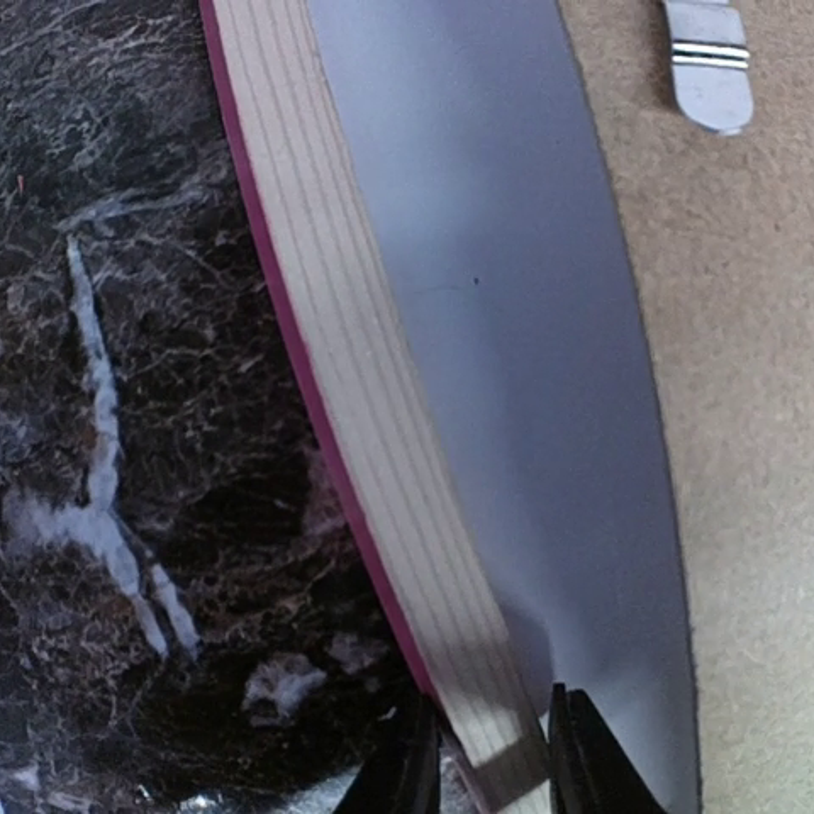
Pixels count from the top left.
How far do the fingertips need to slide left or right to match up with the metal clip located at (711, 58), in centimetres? right by 4.9 cm
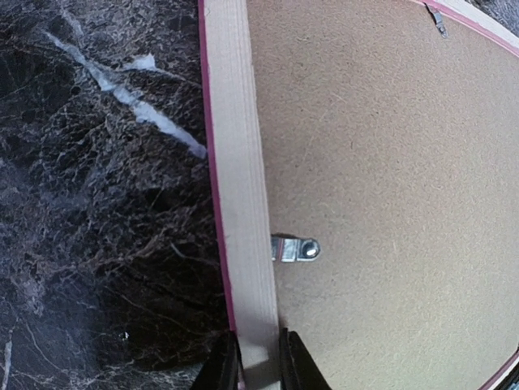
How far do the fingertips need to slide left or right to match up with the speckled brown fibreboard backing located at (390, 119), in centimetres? right by 6.0 cm
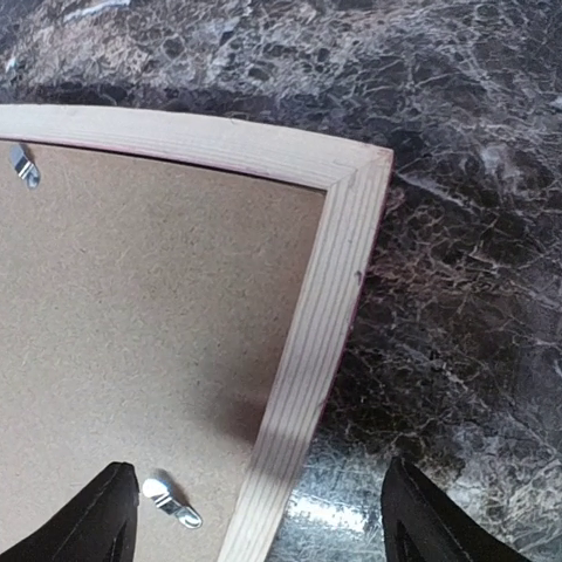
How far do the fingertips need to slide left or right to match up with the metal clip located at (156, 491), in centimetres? left by 3.7 cm
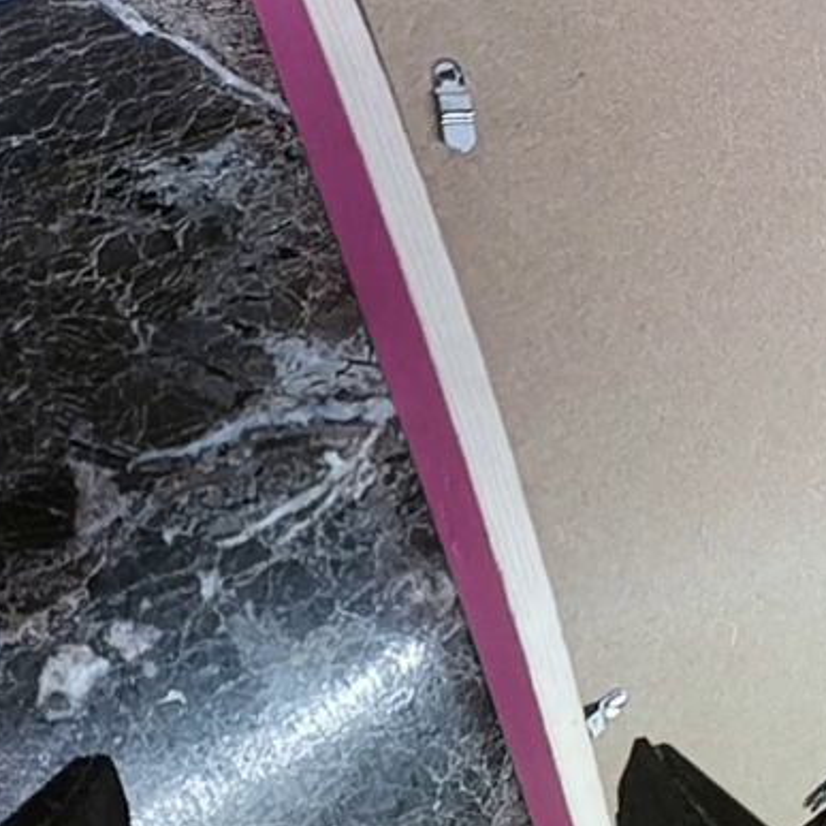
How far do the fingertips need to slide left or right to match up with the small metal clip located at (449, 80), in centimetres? right by 1.9 cm
